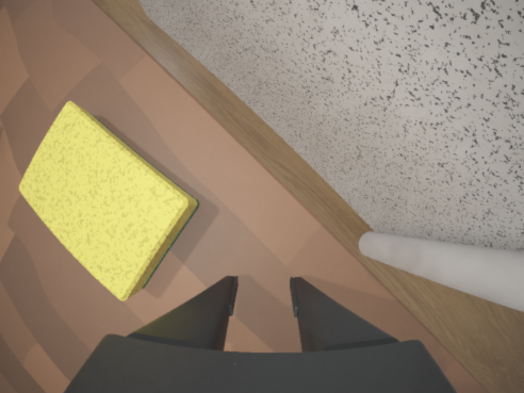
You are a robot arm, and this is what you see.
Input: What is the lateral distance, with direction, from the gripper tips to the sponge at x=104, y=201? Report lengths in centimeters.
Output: That's 8.2 centimeters to the left.
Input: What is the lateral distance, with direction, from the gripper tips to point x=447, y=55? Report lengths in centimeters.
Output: That's 18.2 centimeters to the right.
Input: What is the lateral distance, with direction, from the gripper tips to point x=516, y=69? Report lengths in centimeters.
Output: That's 21.8 centimeters to the right.
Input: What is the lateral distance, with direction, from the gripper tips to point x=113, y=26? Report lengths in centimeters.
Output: That's 11.9 centimeters to the left.
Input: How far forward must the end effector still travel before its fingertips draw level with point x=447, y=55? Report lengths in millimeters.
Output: 99 millimeters in the pointing direction.
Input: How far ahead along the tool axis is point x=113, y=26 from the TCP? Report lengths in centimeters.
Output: About 5.5 centimeters, forward only.
